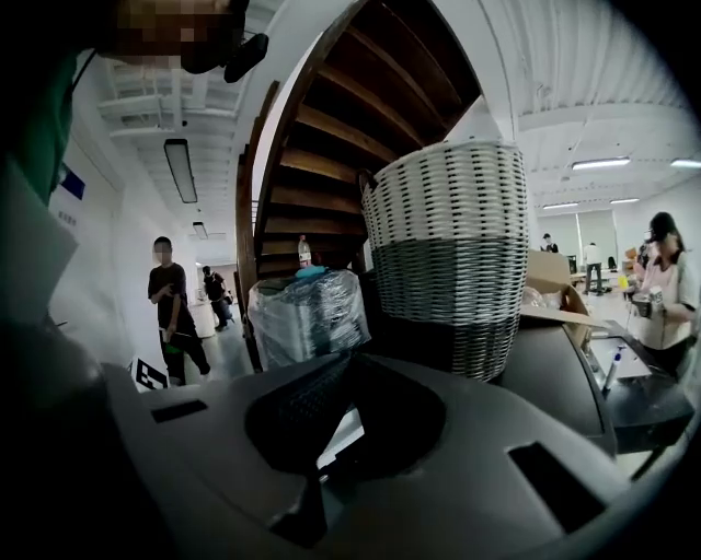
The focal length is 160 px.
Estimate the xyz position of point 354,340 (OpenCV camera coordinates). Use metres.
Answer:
(0.018, 0.364, 0.888)

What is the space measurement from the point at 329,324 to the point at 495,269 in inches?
27.48

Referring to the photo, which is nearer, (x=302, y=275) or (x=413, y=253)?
(x=413, y=253)

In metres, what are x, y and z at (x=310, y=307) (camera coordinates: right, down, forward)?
(-0.182, 0.145, 0.725)

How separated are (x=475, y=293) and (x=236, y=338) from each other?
3955 millimetres

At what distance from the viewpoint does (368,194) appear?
327mm

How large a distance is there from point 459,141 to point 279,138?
3.333 ft

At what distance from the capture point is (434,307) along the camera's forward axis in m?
0.269

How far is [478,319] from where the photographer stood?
0.760ft

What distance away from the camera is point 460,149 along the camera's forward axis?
172mm

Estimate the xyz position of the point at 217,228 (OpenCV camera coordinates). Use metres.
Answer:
(-3.607, -1.294, 3.667)

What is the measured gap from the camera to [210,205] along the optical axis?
8.266ft

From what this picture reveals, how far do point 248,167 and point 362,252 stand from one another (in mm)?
1751

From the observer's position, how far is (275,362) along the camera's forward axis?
0.768 m

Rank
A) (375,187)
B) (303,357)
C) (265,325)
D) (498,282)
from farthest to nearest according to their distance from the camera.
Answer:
(265,325) → (303,357) → (375,187) → (498,282)

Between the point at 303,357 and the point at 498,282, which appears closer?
the point at 498,282

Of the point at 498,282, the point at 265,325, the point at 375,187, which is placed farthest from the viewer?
the point at 265,325

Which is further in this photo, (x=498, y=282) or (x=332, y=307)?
(x=332, y=307)

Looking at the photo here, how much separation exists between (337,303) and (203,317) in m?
4.128

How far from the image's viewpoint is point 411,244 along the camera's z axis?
0.894 feet

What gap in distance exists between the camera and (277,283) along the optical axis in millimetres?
786

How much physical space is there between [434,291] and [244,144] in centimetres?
203.0

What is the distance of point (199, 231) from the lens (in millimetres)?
2909
